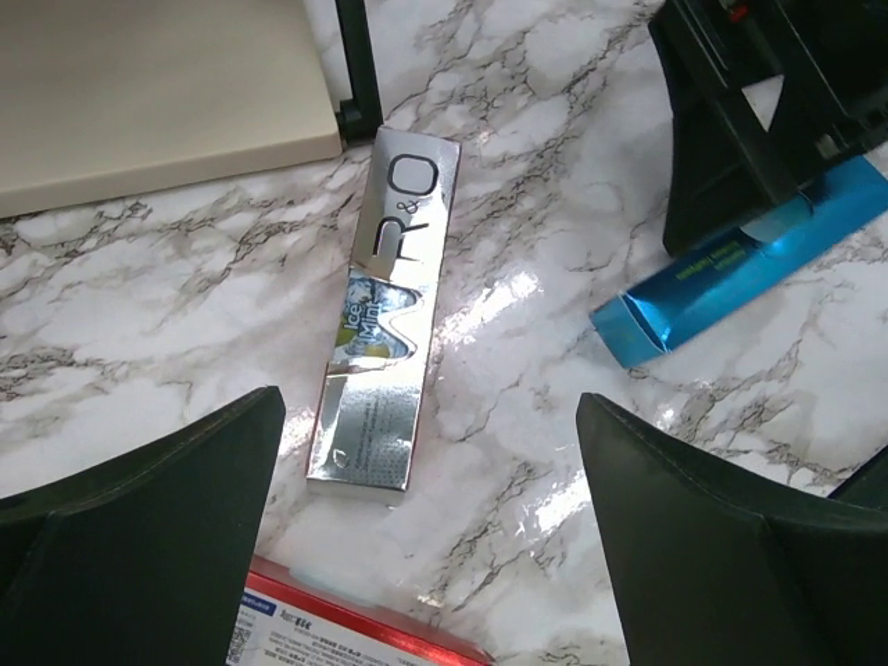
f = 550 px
The along-axis distance from the fingertips to the blue box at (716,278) works out to 114 mm.
Compared with the jaws, the blue box is off to the right.
